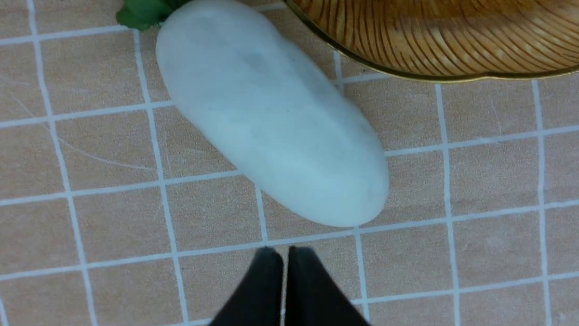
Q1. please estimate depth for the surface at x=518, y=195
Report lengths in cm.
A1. 24.3 centimetres.

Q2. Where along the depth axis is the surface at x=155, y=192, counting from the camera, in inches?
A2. 9.3 inches.

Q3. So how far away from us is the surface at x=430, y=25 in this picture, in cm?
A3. 21.8 centimetres.

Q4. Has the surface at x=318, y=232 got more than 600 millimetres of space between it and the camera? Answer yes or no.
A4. No.

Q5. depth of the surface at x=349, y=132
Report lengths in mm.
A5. 191 millimetres.

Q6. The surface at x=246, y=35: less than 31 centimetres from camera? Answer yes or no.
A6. Yes.

